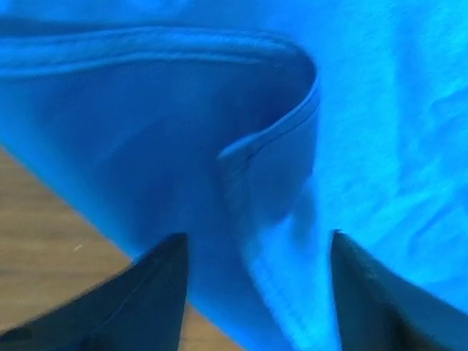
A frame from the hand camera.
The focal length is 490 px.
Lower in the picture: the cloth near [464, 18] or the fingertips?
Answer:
the fingertips
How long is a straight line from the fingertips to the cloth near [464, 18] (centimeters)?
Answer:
8.8cm
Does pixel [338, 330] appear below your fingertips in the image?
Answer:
yes
